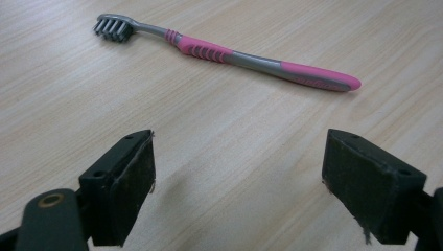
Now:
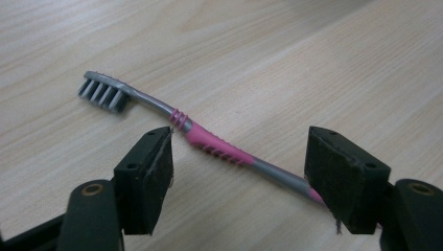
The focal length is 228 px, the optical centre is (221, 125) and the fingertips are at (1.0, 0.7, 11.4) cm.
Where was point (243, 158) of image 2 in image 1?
[224, 51]
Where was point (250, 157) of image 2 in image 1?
[229, 50]
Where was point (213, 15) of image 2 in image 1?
out of view
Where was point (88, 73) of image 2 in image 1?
[101, 16]
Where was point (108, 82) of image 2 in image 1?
[115, 17]
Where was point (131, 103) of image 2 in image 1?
[135, 35]
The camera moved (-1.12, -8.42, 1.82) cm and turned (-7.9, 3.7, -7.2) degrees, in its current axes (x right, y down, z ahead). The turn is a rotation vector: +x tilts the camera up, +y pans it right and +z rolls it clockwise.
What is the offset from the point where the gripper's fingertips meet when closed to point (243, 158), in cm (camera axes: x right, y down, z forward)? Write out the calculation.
Same point in image 1: (224, 51)
Lens distortion: small
Without the rotation = (224, 51) rotated by (7.9, -3.7, 7.2) degrees = (221, 15)
Parallax in y = 15 - 158 = -143 px
Pixels from centre = 15 - 125 = -110 px
Depth = (focal length · move down - pixels from centre · move ahead) / parallax = (228 · (-8.42) - (-110) · 1.82) / (-143) = (-1919.76 - (-200.2)) / (-143) = -1719.56 / (-143) = 12.0 cm
Right of the camera = (x - centre x) · depth / focal length = (243 - 221) · 12.0 / 228 = 1.2 cm
Down from the camera = (y - centre y) · depth / focal length = (158 - 125) · 12.0 / 228 = 1.7 cm
Offset = (right, down, depth) - fingertips = (1.2, 1.7, 12.0) - (1.0, 0.7, 11.4) = (0.2, 1.0, 0.6) cm
Would the fingertips close on that exact spot? maybe
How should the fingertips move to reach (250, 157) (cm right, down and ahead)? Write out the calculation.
Same point in image 1: (229, 50)
Lens distortion: small
Without the rotation = (229, 50) rotated by (7.9, -3.7, 7.2) degrees = (226, 14)
Parallax in y = 14 - 157 = -143 px
Pixels from centre = 14 - 125 = -111 px
Depth = (focal length · move down - pixels from centre · move ahead) / parallax = (228 · (-8.42) - (-111) · 1.82) / (-143) = (-1919.76 - (-202.02)) / (-143) = -1717.74 / (-143) = 12.0 cm
Right of the camera = (x - centre x) · depth / focal length = (250 - 221) · 12.0 / 228 = 1.5 cm
Down from the camera = (y - centre y) · depth / focal length = (157 - 125) · 12.0 / 228 = 1.7 cm
Offset = (right, down, depth) - fingertips = (1.5, 1.7, 12.0) - (1.0, 0.7, 11.4) = (0.5, 1.0, 0.6) cm
Would the fingertips close on that exact spot? maybe
